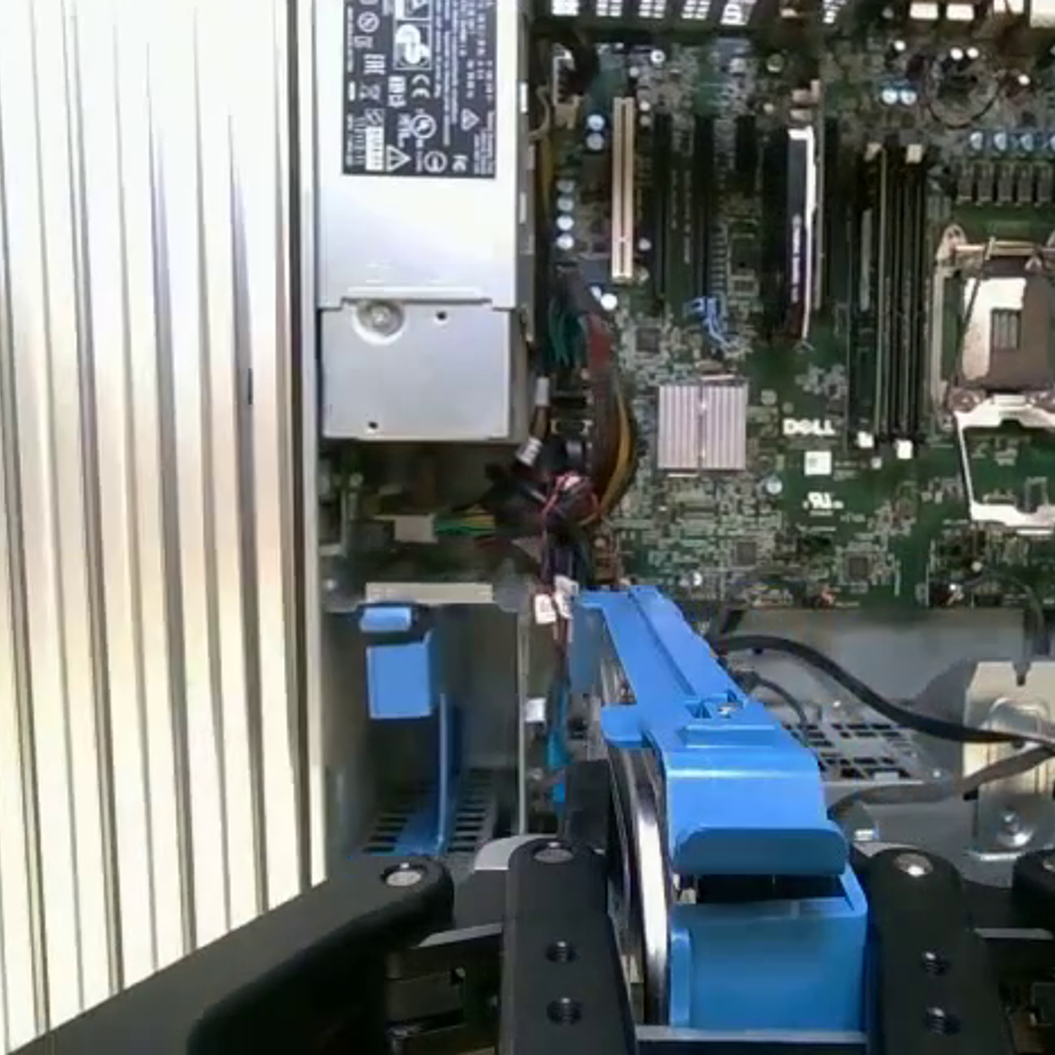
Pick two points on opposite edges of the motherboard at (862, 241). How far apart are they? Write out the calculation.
Physical size ≈ 28.8 cm
Opposite edges: (862, 30), (862, 604)
Size in the image = 604 - 30 = 574 px
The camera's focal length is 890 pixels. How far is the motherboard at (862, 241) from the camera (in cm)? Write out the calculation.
Distance = focal length · physical size / size in the image = 890 · 28.8 / 574 = 44.7 cm
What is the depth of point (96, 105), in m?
0.446
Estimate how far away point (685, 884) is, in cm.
9.7
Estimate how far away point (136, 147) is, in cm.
44.9
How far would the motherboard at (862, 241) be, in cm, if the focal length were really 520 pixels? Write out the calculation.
Distance = focal length · physical size / size in the image = 520 · 28.8 / 574 = 26.1 cm
